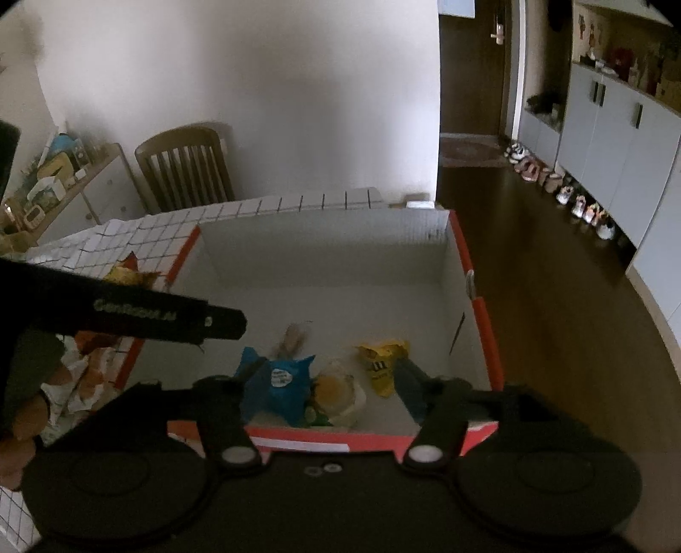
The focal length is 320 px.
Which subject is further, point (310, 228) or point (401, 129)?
point (401, 129)

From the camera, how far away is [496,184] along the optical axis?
6.331ft

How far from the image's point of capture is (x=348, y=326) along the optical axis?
0.349 m

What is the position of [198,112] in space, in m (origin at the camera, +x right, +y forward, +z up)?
(-0.508, 0.976, 0.670)

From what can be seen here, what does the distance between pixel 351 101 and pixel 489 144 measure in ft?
6.564

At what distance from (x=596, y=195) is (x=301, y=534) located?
2.256 metres

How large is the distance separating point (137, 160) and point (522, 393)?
1423mm

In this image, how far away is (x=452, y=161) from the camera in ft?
7.107

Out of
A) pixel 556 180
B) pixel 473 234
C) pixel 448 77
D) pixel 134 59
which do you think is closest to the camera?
pixel 134 59

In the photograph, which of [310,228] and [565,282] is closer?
[310,228]

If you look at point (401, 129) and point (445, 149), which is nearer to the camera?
point (401, 129)

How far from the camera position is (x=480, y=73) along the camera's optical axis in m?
2.031

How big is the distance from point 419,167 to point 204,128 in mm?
835

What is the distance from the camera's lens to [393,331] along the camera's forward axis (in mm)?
339

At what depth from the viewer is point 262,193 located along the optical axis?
1.263 m

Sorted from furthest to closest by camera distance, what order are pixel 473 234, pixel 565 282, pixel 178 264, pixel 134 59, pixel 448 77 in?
pixel 448 77
pixel 473 234
pixel 565 282
pixel 134 59
pixel 178 264

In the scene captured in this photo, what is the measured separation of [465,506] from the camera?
4.1 cm

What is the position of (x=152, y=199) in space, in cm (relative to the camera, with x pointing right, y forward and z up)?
(-83.3, 124.1, 41.8)

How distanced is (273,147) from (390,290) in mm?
963

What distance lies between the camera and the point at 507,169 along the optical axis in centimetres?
207.8

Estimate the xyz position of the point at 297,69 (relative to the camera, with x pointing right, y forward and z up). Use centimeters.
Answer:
(-12.6, 88.4, 75.0)

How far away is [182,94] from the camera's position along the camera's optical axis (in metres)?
0.912

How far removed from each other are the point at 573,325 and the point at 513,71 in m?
2.179
